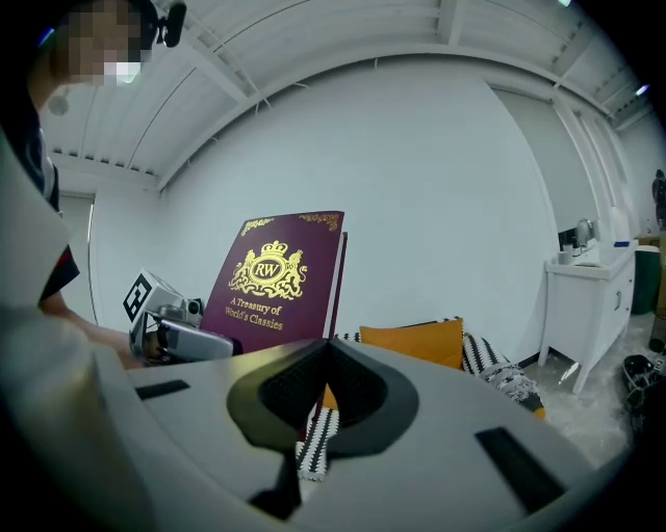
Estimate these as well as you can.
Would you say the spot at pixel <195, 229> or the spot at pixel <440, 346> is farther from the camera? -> the spot at pixel <195, 229>
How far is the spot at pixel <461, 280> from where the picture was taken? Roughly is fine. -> 74 cm
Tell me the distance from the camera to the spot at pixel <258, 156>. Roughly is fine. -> 106 cm
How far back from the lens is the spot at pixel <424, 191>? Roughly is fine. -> 78 cm
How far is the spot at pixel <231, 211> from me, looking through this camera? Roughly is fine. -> 115 cm
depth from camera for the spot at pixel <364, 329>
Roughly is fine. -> 78 cm
